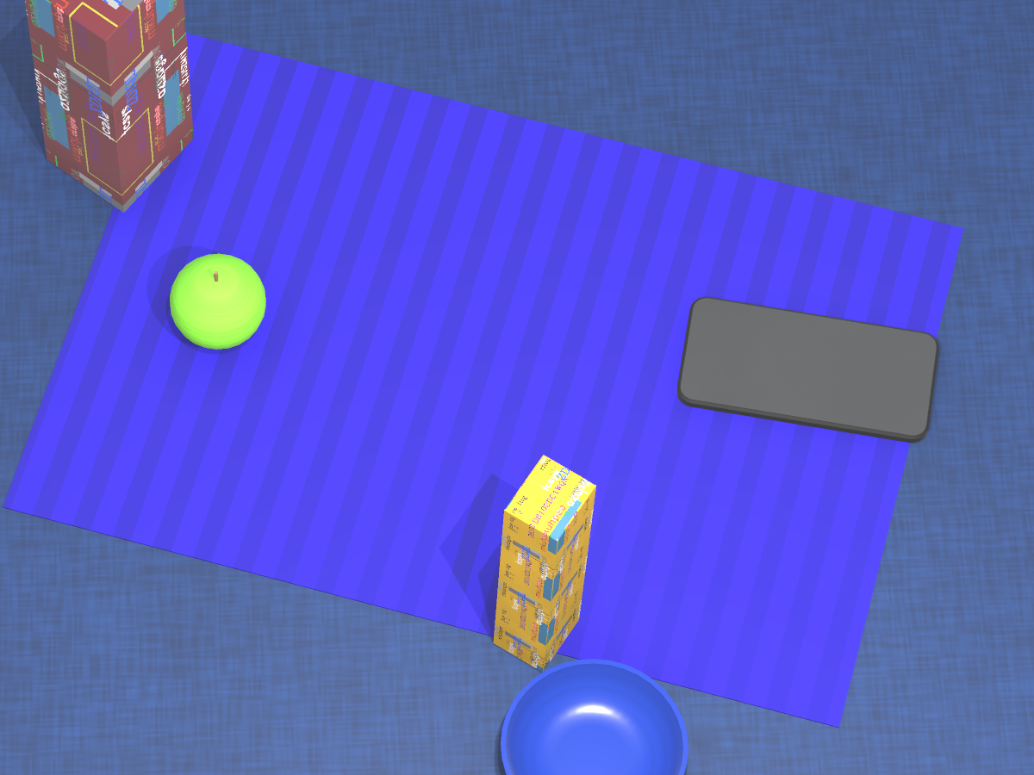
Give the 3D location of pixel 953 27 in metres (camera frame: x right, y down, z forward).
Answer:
(0.292, -0.240, 2.591)

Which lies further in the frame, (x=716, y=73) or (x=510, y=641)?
(x=716, y=73)

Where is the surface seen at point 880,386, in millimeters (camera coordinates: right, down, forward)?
(230, -1, 2455)

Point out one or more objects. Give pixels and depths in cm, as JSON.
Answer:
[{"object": "box", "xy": [543, 562], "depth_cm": 223.1}]

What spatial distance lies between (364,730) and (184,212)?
0.378 meters

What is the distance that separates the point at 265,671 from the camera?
7.745ft

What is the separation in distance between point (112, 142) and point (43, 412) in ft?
0.574

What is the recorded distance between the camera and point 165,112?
2461 mm

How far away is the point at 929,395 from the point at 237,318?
0.439 meters

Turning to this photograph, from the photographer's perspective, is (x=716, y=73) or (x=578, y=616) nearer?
(x=578, y=616)

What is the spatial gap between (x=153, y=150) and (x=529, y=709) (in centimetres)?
44.5

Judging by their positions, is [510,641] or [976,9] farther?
[976,9]

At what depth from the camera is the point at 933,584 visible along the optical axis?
7.887 feet

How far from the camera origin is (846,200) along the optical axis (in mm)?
2526

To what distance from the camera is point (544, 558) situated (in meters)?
2.226

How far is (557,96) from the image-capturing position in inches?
100.59

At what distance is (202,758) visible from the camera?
233.3cm

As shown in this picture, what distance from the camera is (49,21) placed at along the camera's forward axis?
2.348 metres
